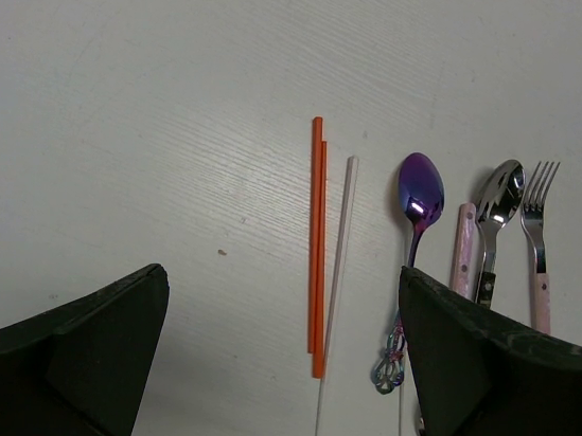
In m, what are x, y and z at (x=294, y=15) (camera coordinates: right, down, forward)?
(0.003, -0.167, 0.345)

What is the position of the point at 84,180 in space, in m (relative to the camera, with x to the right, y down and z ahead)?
(-0.149, -0.027, 0.301)

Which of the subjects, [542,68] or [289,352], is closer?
[289,352]

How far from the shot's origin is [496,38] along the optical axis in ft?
1.259

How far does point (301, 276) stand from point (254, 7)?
21.9 centimetres

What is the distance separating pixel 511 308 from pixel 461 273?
64 millimetres

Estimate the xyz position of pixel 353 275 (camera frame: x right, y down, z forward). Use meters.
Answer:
(0.051, 0.047, 0.337)

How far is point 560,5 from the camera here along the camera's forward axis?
40.2 cm

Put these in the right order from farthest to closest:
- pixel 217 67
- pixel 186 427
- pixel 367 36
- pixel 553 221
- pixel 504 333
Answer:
pixel 553 221 → pixel 367 36 → pixel 217 67 → pixel 186 427 → pixel 504 333

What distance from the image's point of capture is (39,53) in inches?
11.88

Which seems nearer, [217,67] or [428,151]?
[217,67]

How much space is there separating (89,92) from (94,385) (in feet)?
0.876

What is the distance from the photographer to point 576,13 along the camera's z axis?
1.329 feet

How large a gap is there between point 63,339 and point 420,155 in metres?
0.319

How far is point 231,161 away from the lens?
324 mm

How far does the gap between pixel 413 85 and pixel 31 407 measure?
359mm

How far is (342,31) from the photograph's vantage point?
0.352m

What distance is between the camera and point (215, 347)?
0.310 meters

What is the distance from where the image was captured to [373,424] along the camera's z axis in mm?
330

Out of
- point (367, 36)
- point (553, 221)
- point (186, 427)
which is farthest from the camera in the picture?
point (553, 221)

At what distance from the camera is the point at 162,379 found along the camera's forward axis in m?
0.300

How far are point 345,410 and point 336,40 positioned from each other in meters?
0.303
